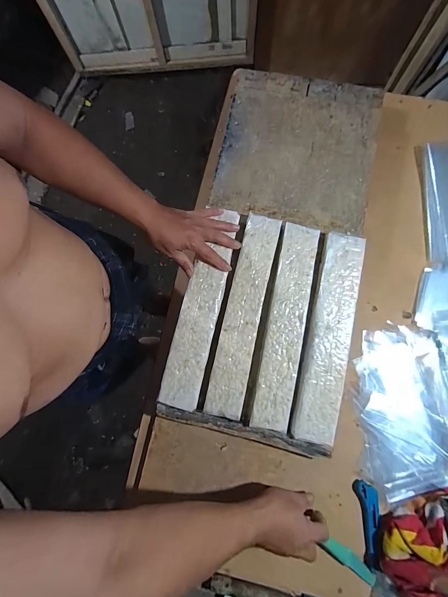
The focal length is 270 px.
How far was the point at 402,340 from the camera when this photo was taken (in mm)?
567

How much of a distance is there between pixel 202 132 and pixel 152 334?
1186 millimetres

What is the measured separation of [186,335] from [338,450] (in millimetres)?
355

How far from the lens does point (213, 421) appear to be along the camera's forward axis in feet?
1.625

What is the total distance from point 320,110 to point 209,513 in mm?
758

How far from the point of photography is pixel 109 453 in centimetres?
124.0

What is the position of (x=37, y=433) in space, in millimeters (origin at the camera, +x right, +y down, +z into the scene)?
(-818, 587, 1181)

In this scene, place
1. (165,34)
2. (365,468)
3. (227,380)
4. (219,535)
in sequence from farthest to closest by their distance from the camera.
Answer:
(165,34)
(365,468)
(227,380)
(219,535)

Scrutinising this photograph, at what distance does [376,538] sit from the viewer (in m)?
0.503

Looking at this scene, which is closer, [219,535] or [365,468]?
[219,535]

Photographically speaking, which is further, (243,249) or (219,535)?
(243,249)

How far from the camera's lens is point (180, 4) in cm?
126.1

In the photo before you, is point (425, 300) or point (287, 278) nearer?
point (287, 278)

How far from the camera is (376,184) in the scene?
1.966ft

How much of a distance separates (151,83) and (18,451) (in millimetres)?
2047

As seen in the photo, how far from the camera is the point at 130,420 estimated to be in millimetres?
1281

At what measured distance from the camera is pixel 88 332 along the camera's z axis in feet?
1.275

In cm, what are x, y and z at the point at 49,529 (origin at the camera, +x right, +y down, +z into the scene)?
(-16.3, 21.4, 25.6)

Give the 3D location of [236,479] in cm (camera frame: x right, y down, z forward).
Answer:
(2.1, 32.8, 51.9)

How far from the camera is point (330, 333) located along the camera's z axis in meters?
0.496

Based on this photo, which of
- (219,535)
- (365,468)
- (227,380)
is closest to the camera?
(219,535)

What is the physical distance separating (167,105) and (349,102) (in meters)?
1.387

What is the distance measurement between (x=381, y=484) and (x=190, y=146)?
1.624 meters
